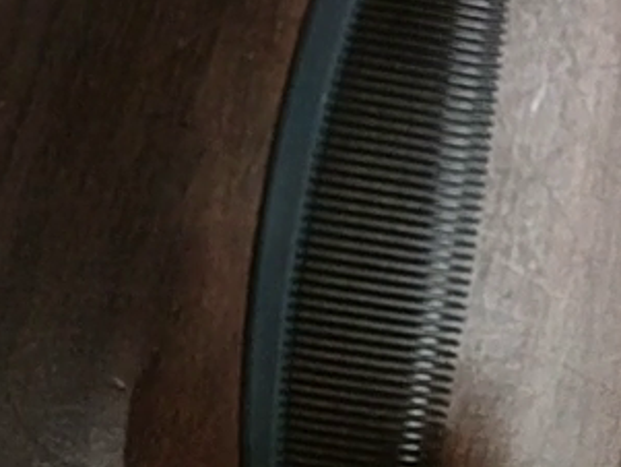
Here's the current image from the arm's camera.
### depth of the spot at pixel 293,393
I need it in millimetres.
113

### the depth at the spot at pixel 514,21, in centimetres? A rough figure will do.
11

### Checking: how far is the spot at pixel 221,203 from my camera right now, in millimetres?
113

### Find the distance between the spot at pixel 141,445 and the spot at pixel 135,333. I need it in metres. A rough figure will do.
0.02

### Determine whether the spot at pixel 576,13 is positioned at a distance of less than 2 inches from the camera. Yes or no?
no

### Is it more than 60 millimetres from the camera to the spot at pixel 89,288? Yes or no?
yes

